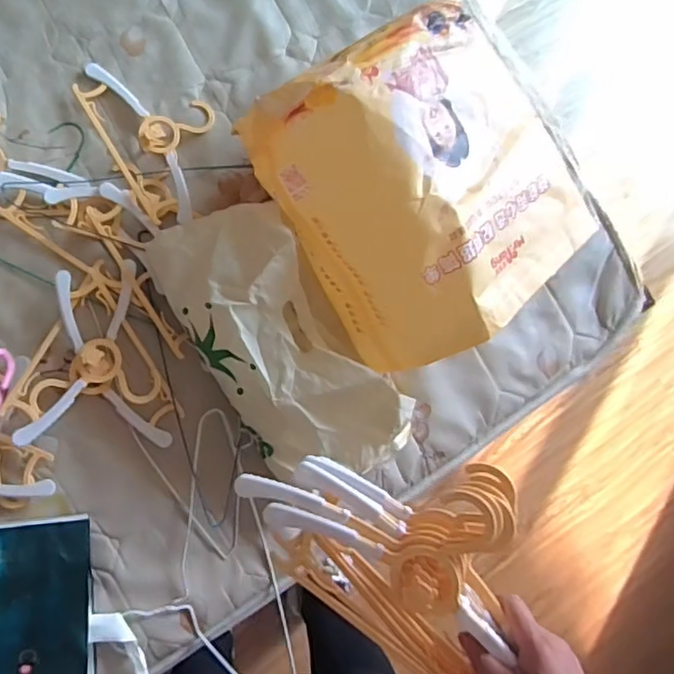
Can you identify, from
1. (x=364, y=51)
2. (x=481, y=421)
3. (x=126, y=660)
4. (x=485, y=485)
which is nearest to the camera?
(x=485, y=485)

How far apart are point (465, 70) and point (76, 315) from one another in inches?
22.75

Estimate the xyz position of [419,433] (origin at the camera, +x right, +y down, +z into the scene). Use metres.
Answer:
(0.109, 0.134, 0.891)

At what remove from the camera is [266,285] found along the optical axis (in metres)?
0.70

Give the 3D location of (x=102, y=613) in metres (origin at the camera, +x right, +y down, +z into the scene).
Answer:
(-0.300, 0.349, 0.735)

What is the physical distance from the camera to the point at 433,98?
70.6 cm

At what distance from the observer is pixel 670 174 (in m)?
1.60

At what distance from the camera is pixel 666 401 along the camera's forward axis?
5.249 ft

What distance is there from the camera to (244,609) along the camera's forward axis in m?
0.81

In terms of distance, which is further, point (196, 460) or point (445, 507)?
point (196, 460)

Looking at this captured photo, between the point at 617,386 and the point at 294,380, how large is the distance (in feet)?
3.53

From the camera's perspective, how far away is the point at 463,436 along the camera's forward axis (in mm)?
913

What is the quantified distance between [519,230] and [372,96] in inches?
10.20

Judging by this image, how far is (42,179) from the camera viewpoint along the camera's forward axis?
72.9 centimetres

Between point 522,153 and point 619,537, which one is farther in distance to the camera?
point 619,537

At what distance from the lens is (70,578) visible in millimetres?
690

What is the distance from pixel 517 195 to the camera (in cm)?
77.5

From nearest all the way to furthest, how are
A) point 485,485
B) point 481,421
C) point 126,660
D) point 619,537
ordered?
point 485,485 < point 126,660 < point 481,421 < point 619,537

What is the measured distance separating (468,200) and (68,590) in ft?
2.19

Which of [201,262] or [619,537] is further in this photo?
[619,537]

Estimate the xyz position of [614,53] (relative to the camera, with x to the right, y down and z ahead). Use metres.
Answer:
(0.683, -0.721, 1.588)

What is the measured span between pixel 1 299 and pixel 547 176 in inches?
28.78

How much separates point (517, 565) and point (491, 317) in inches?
37.99
